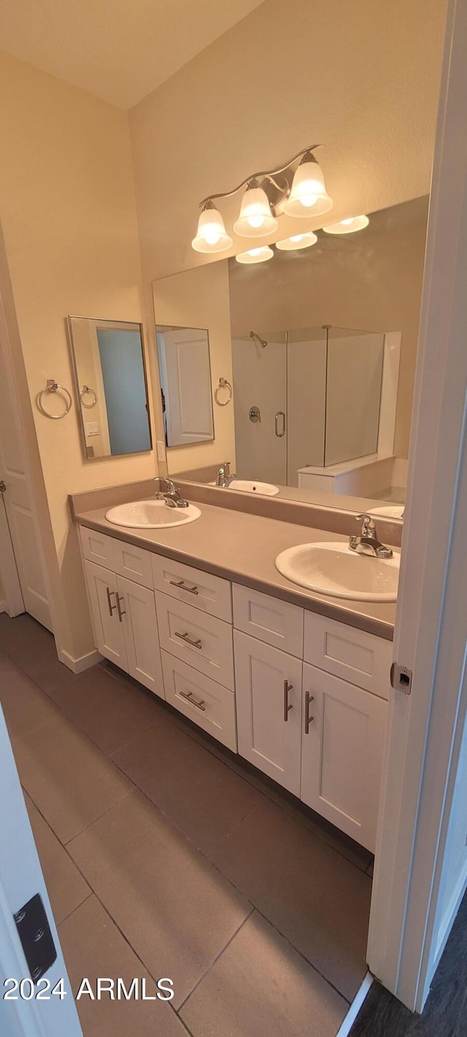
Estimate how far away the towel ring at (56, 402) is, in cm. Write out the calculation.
Endpoints: (39, 391), (69, 412)
Actual span ≈ 16.4 cm
Span in pixels = √((69 − 39)² + (412 − 391)²) = 37 px
Focal length ≈ 430 px
Depth = focal length × actual span / span in pixels = 430 × 16.4 / 37 = 190.6 cm
